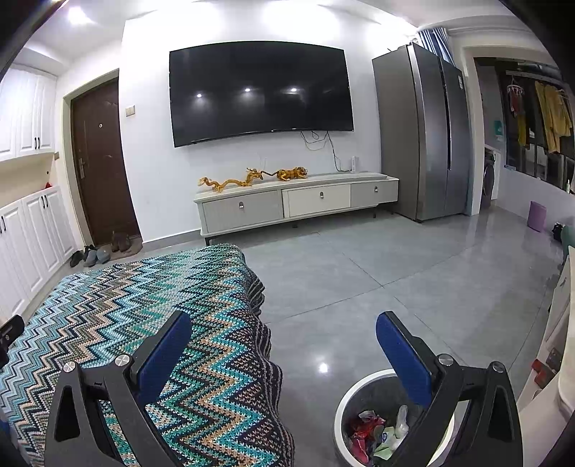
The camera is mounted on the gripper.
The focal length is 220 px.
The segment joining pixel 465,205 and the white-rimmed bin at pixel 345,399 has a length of 2.675 meters.
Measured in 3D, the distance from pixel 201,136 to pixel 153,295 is 1.510 meters.
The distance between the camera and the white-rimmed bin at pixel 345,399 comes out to 0.344 meters.
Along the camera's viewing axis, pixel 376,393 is 0.393 meters out.
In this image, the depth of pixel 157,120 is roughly 1.320 meters.
